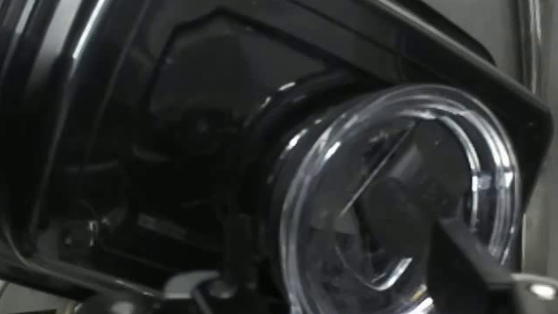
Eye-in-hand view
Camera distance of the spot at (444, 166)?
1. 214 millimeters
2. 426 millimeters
1.

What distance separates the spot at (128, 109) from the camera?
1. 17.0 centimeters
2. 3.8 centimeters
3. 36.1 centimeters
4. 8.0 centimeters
1.

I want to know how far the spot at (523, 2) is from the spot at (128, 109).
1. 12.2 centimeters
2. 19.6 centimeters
2.

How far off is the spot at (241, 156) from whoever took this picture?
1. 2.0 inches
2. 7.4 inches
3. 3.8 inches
2.

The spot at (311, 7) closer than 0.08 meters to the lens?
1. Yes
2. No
2.

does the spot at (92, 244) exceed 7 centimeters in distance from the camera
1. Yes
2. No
1.

